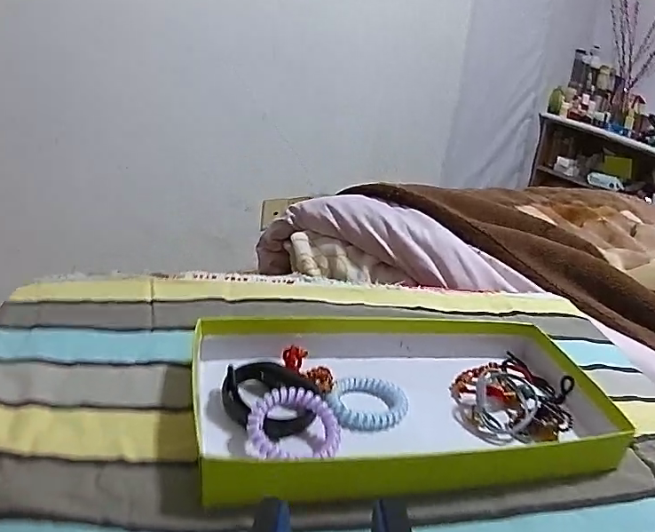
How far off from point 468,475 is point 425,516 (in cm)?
3.5

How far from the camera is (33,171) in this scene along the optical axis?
1.121 m

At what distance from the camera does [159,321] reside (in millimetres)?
429

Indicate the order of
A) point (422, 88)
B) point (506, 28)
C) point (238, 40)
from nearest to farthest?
point (238, 40) < point (422, 88) < point (506, 28)

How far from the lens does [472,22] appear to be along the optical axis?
1.880 m

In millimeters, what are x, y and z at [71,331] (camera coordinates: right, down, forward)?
(-204, 46, 399)

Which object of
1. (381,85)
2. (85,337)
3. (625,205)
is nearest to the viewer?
(85,337)

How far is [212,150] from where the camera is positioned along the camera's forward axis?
55.81 inches

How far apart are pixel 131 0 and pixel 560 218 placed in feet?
3.475

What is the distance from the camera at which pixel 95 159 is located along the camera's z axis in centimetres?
121.3

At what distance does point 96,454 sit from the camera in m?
0.278

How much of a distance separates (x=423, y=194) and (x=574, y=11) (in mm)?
2135

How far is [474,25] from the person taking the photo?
1.887 m

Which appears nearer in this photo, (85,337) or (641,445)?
(641,445)

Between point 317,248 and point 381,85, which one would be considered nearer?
point 317,248

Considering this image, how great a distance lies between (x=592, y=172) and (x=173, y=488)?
259.8 cm

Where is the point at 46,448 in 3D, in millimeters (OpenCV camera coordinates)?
(-164, 99, 273)

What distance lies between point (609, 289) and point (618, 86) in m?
2.225

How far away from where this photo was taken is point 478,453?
27.6 centimetres

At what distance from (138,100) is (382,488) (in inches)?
47.22

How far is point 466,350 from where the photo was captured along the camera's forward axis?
434mm

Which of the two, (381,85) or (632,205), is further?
(381,85)

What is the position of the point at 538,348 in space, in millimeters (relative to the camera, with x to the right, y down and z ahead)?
(176, 64, 429)
